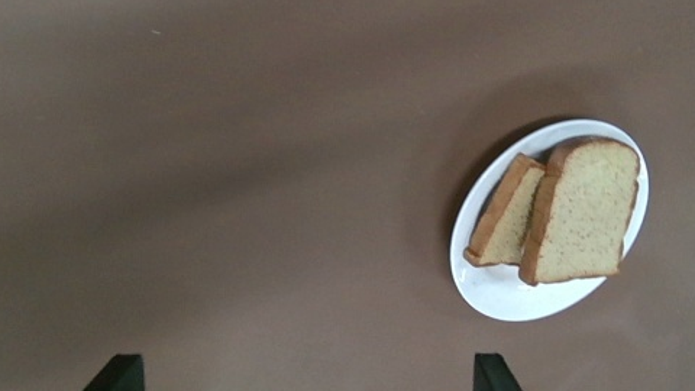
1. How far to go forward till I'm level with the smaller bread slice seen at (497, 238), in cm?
34.9cm
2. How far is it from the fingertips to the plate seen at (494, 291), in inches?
17.6in
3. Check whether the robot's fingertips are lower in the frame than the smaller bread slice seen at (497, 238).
yes
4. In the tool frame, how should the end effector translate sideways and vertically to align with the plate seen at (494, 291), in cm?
right: 16.1cm; down: 11.4cm
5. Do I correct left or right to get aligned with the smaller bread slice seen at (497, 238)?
right
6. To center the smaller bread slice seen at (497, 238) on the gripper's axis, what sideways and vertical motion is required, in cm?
right: 14.8cm; down: 4.6cm
